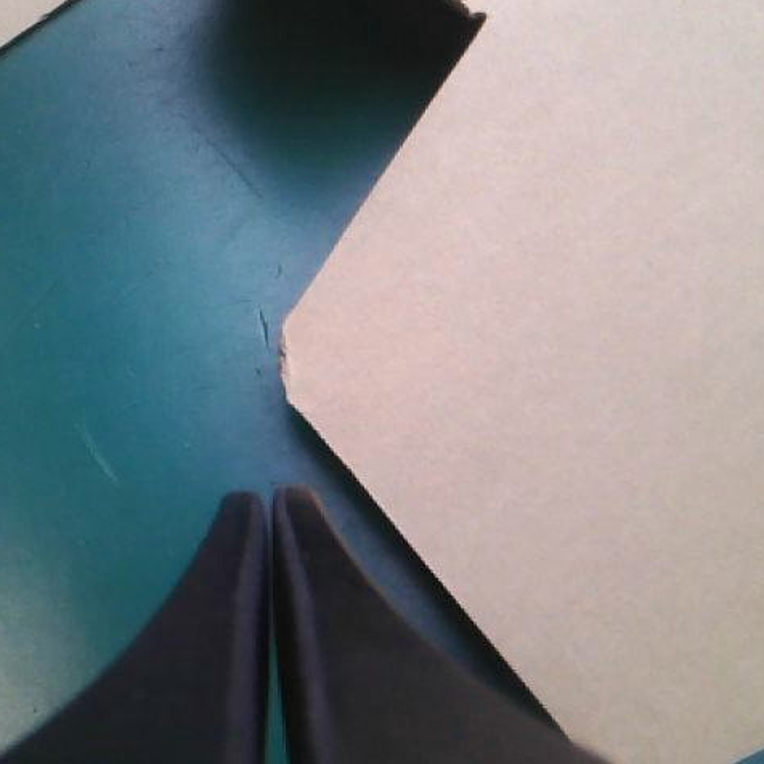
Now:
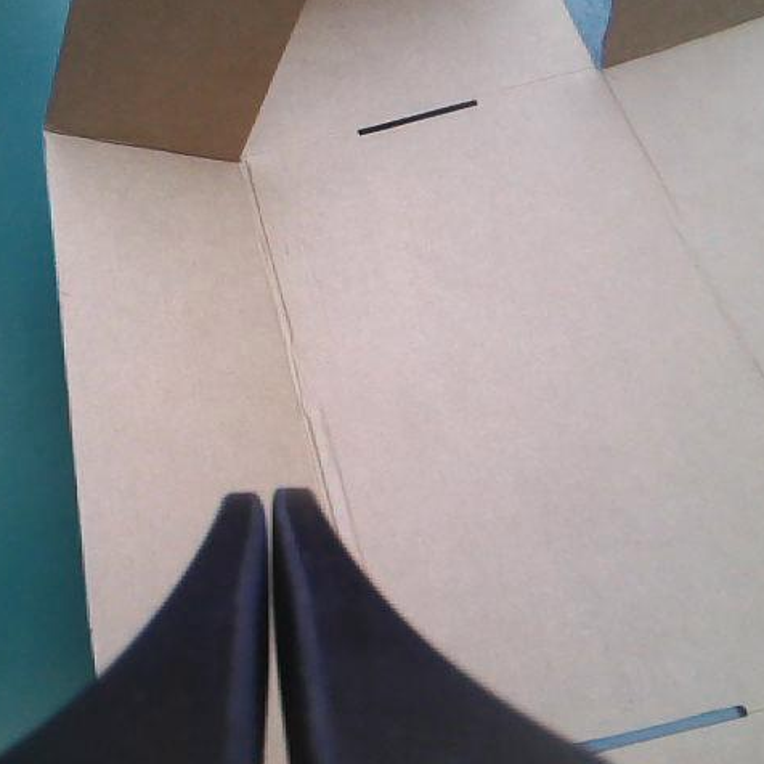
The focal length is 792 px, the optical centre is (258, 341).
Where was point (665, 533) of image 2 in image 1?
[693, 310]
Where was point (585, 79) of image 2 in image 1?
out of view
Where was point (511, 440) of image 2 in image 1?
[485, 184]
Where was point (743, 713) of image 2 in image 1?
out of view
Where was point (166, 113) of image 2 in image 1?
out of view
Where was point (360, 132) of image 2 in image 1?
out of view
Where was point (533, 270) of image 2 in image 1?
out of view
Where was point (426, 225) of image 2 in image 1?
out of view
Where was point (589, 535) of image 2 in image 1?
[588, 313]
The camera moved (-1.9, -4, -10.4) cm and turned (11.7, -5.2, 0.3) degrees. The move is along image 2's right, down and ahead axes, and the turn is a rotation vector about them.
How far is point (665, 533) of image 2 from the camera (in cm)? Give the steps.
Same point in image 1: (693, 310)
Lens distortion: small
Corrected for the turn = (693, 310) rotated by (-11.7, 5.2, -0.3) degrees = (799, 473)
Parallax in x = 799 − 665 = 134 px
Pixels from centre = 799 − 258 = 541 px
Depth = (focal length × move right − pixels from centre × move ahead) / parallax = (792 × (-1.9) − 541 × (-10.4)) / 134 = (-1504.8 − (-5626.4)) / 134 = 4121.6 / 134 = 30.8 cm
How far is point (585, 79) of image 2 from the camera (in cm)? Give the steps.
Same point in image 1: out of view, so can't triangulate
Estimated depth ≈ 39.8 cm
